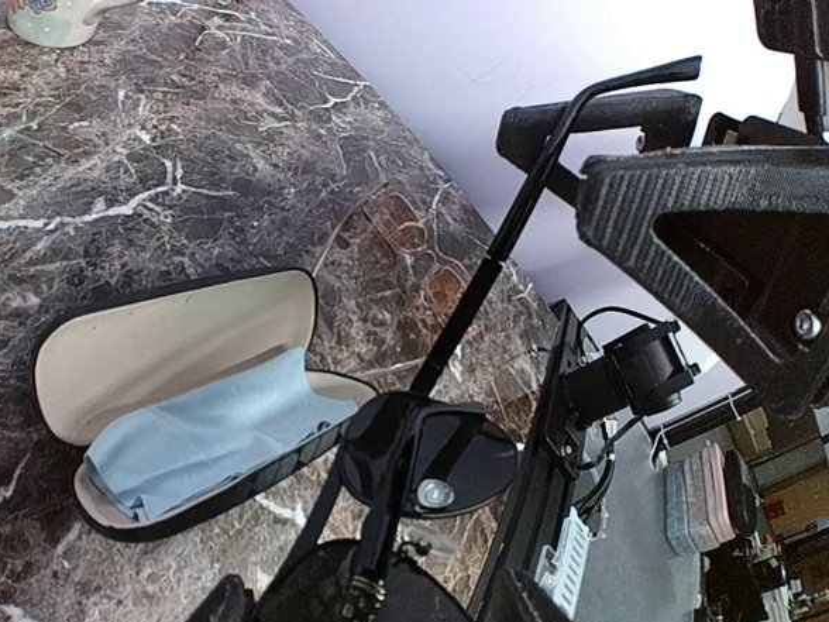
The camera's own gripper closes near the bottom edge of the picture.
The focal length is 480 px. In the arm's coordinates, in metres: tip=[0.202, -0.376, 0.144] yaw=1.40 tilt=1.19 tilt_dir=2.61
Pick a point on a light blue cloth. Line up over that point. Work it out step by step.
Light blue cloth: at (169, 452)
Spot straight below the gripper: (377, 597)
Error right in the image ≈ -0.020 m
Error up in the image ≈ 0.063 m
Image right, in the arm's axes = (cos(yaw), sin(yaw)) = (cos(1.40), sin(1.40)) = (0.170, 0.985)
Image up, in the arm's axes = (-sin(yaw), cos(yaw)) = (-0.985, 0.170)
Move = error right * image right + error up * image up = -0.020 * (0.170, 0.985) + 0.063 * (-0.985, 0.170) = (-0.065, -0.009) m
Goal = tip + move = (0.202, -0.376) + (-0.065, -0.009) = (0.137, -0.385) m
Distance to move = sqrt((-0.065)^2 + (-0.009)^2) = 0.066 m
Lined up already (within 0.02 m)? 0.066 >= 0.02, so no
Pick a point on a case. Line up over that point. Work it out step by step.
Case: at (119, 356)
Spot straight below the gripper: (377, 597)
Error right in the image ≈ -0.051 m
Error up in the image ≈ 0.095 m
Image right, in the arm's axes = (cos(yaw), sin(yaw)) = (cos(1.40), sin(1.40)) = (0.170, 0.985)
Image up, in the arm's axes = (-sin(yaw), cos(yaw)) = (-0.985, 0.170)
Move = error right * image right + error up * image up = -0.051 * (0.170, 0.985) + 0.095 * (-0.985, 0.170) = (-0.102, -0.034) m
Goal = tip + move = (0.202, -0.376) + (-0.102, -0.034) = (0.100, -0.410) m
Distance to move = sqrt((-0.102)^2 + (-0.034)^2) = 0.108 m
Lined up already (within 0.02 m)? 0.108 >= 0.02, so no
